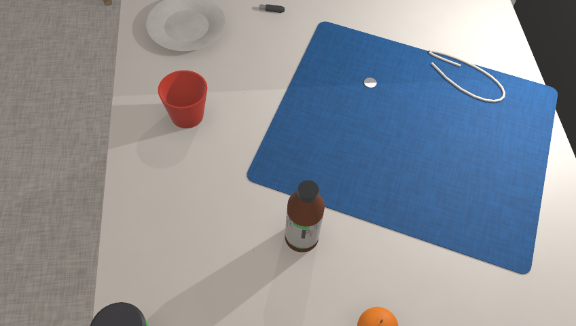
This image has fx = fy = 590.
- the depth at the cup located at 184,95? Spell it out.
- one thousand one hundred one millimetres
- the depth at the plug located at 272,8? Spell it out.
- one thousand two hundred forty-eight millimetres
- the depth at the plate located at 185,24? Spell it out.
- one thousand two hundred twenty-four millimetres
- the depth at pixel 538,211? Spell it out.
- one thousand twenty-two millimetres
